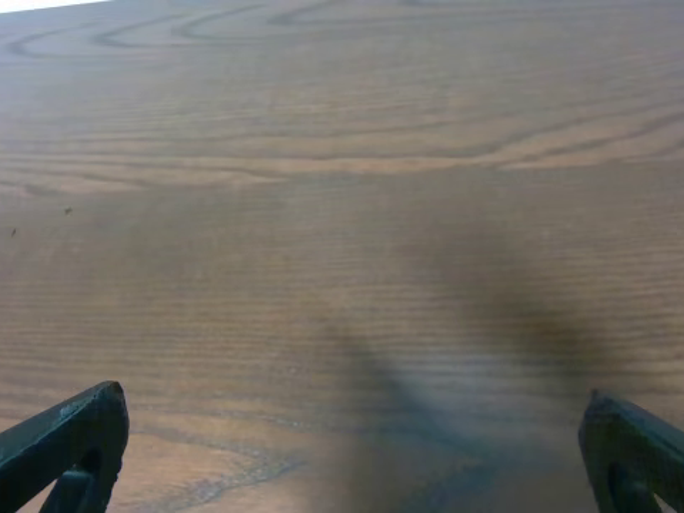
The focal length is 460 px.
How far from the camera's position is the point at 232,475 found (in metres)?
0.203

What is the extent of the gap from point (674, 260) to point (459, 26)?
28.2 cm

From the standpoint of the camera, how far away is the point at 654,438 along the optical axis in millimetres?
73

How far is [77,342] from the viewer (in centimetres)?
25.9

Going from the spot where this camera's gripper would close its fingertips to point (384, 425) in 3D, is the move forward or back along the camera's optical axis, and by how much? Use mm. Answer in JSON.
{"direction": "forward", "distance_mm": 111}

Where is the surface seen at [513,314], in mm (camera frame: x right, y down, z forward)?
(86, 29, 230)

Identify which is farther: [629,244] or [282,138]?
[282,138]

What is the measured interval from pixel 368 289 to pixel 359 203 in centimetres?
6.7

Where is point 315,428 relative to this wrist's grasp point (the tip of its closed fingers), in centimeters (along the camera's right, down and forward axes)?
(-1.4, 4.3, 11.5)

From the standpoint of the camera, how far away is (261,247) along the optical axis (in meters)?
0.283

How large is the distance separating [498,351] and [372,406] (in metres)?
0.065

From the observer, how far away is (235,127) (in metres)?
0.364

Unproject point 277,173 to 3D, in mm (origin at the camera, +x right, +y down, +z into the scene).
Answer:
(-45, -58, 324)

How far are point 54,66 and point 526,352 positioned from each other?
523 millimetres

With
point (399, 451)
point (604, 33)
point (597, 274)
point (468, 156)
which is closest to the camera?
point (399, 451)

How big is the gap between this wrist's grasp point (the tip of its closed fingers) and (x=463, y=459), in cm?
12.0

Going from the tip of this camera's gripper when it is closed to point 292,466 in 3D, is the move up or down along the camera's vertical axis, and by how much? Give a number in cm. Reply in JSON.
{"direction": "down", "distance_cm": 5.7}

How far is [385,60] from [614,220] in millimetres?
234

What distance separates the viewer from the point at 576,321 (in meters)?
0.223

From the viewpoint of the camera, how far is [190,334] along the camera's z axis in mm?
252

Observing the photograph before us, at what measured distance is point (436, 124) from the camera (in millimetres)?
331

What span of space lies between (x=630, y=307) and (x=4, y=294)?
1.173 feet

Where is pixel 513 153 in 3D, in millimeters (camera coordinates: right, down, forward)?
(114, -68, 302)

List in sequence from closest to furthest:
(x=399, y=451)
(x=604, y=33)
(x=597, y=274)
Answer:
(x=399, y=451) < (x=597, y=274) < (x=604, y=33)

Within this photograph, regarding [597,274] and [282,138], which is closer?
[597,274]

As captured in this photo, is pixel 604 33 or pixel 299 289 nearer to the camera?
pixel 299 289

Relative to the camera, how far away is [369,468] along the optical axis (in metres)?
0.196
